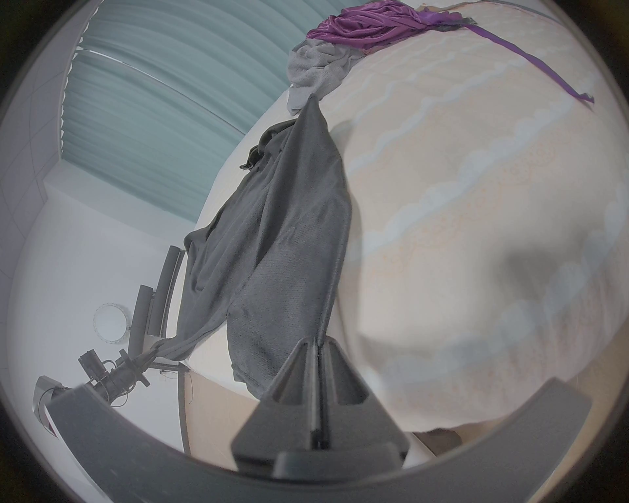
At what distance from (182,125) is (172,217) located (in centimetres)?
138.9

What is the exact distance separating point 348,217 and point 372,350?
0.276ft

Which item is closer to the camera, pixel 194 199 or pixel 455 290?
pixel 455 290

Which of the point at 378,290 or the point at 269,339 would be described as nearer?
the point at 378,290

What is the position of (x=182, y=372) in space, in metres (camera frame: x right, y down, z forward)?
(-1.720, 1.575, 1.567)

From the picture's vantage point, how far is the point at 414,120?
0.107m

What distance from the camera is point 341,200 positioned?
0.122m

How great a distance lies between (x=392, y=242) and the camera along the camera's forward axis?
9.3 cm

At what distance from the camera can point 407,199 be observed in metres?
0.095

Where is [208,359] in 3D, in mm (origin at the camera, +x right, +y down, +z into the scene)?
(-169, 171, 217)

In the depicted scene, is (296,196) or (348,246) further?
(296,196)

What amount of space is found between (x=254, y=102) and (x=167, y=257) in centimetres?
210.3

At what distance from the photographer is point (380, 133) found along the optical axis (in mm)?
130

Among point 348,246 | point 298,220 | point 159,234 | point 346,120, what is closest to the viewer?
point 348,246

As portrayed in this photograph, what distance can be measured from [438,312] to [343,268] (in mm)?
60

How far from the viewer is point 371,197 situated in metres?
0.115

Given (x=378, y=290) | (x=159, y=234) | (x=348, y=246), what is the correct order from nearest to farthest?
(x=378, y=290) → (x=348, y=246) → (x=159, y=234)

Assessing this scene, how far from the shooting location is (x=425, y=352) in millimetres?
63

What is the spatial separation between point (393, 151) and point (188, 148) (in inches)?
81.69

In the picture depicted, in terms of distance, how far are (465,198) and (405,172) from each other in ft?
0.146

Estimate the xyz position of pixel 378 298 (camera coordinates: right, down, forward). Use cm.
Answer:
(3.5, 2.5, 8.8)

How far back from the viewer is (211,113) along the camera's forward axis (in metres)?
1.110

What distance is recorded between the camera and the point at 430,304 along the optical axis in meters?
0.069
